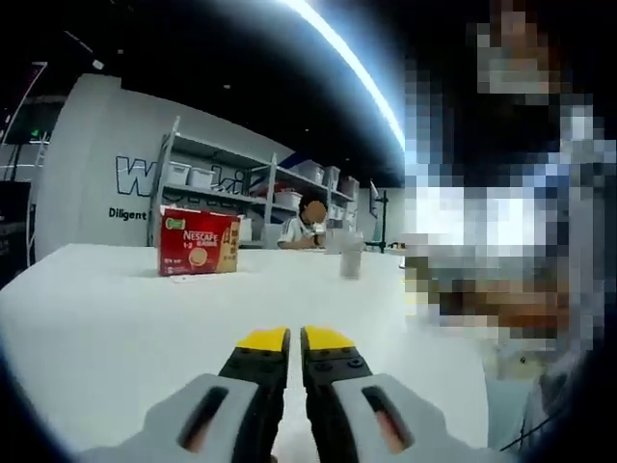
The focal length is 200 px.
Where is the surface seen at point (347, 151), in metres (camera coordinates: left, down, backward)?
(-0.987, -1.758, -4.022)

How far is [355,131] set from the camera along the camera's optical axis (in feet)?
10.424

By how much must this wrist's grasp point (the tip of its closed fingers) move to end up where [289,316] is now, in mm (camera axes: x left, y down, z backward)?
(17, 92, -208)

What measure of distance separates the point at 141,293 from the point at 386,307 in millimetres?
514

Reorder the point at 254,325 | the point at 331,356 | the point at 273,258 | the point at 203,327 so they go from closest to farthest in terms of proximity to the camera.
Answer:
the point at 331,356 < the point at 203,327 < the point at 254,325 < the point at 273,258

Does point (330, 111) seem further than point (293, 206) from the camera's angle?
No

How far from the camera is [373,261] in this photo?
1263 millimetres

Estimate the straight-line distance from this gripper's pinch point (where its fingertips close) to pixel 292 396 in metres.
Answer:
0.097

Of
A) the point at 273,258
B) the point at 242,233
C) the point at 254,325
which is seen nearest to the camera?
the point at 254,325

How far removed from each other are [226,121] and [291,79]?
1332 mm

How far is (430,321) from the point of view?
1.015ft

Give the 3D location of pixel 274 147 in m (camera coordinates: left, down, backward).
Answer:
(0.516, -1.671, -3.633)

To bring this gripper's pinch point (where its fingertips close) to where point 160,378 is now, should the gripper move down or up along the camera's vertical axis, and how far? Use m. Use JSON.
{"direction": "down", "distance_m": 0.082}

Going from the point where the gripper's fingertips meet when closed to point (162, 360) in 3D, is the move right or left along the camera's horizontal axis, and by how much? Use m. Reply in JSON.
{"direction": "left", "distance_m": 0.142}

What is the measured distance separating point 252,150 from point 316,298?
3.323 meters

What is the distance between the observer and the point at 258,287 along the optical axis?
0.489 metres

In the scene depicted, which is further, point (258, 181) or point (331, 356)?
point (258, 181)

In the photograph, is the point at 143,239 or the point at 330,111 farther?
the point at 330,111

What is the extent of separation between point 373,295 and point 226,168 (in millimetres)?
2969

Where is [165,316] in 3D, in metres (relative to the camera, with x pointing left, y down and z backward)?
(0.205, 0.124, -0.238)

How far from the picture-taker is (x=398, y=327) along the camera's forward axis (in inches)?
11.71

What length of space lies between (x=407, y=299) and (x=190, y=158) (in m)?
2.875

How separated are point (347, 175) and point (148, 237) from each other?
464.5 centimetres

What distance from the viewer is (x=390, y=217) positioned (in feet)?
16.279

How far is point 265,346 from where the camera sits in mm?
84

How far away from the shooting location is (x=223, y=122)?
2699 millimetres

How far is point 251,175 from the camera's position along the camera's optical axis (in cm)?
319.8
